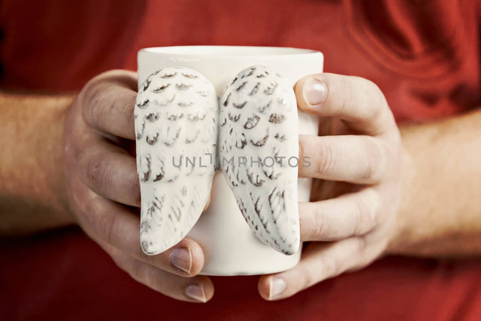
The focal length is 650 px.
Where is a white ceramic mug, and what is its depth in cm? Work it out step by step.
Position in the image: (223, 207)
Endpoints: (231, 47), (241, 273)
Size in pixels = √((241 - 231)² + (273 - 47)²) = 226 px
Real size ≈ 10.5 cm
Depth = focal length · real size / size in pixels = 650 · 10.5 / 226 = 30.2 cm
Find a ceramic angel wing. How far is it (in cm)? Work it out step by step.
Position in the image: (262, 154)
Endpoints: (249, 67), (278, 251)
Size in pixels = √((278 - 249)² + (251 - 67)²) = 186 px
Real size ≈ 7.5 cm
Depth = focal length · real size / size in pixels = 650 · 7.5 / 186 = 26.2 cm
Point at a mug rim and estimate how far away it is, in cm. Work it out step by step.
Position in the image: (228, 51)
Endpoints: (138, 51), (320, 52)
Size in pixels = √((320 - 138)² + (52 - 51)²) = 182 px
Real size ≈ 9.6 cm
Depth = focal length · real size / size in pixels = 650 · 9.6 / 182 = 34.3 cm
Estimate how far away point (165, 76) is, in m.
0.267
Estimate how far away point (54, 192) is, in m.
0.421
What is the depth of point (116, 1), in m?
0.445
